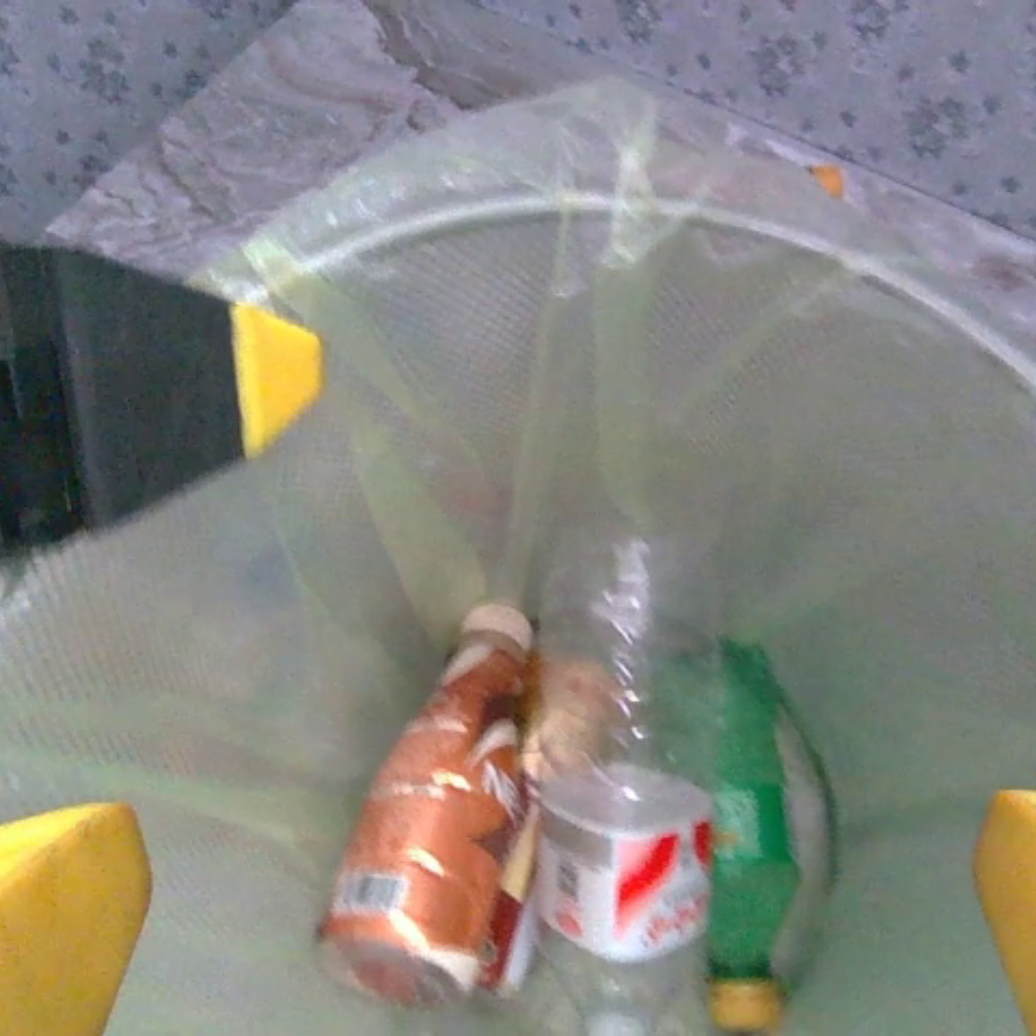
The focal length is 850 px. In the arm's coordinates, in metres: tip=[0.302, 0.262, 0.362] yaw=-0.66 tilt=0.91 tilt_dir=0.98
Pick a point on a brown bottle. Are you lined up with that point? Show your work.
Brown bottle: pixel (404, 933)
Going straight down, the gripper lands at: (627, 910)
Offset right in the image ≈ -0.072 m
Offset up in the image ≈ -0.007 m
Image right, in the arm's axes = (cos(yaw), sin(yaw)) = (cos(-0.66), sin(-0.66)) = (0.790, -0.613)
Image up, in the arm's axes = (-sin(yaw), cos(yaw)) = (0.613, 0.790)
Move = offset right × image right + offset up × image up = -0.072 × (0.790, -0.613) + (-0.007) × (0.613, 0.790) = (-0.061, 0.039) m
New position = tip + move = (0.302, 0.262) + (-0.061, 0.039) = (0.241, 0.301) m
Length of the move = √((-0.061)² + 0.039²) = 0.072 m
Lined up (within 0.02 m)? 0.072 ≥ 0.02, so no
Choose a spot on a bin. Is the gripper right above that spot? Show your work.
Bin: pixel (577, 311)
Going straight down, the gripper lands at: (627, 910)
Offset right in the image ≈ -0.002 m
Offset up in the image ≈ 0.152 m
Image right, in the arm's axes = (cos(yaw), sin(yaw)) = (cos(-0.66), sin(-0.66)) = (0.790, -0.613)
Image up, in the arm's axes = (-sin(yaw), cos(yaw)) = (0.613, 0.790)
Move = offset right × image right + offset up × image up = -0.002 × (0.790, -0.613) + 0.152 × (0.613, 0.790) = (0.092, 0.121) m
New position = tip + move = (0.302, 0.262) + (0.092, 0.121) = (0.394, 0.383) m
Length of the move = √(0.092² + 0.121²) = 0.152 m
Lined up (within 0.02 m)? 0.152 ≥ 0.02, so no
